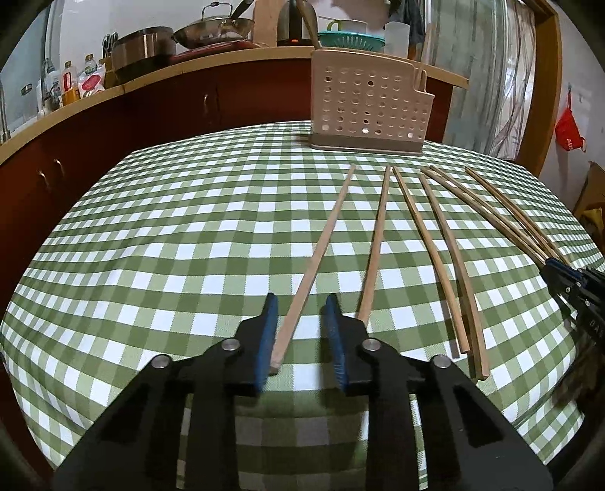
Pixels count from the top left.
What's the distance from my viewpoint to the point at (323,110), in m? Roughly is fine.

0.27 m

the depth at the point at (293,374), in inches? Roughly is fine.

4 in

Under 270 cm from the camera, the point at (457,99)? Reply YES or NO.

YES

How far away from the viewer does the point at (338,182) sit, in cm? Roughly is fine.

24 cm

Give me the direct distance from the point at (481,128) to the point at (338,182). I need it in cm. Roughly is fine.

175 cm

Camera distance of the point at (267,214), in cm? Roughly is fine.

19 cm

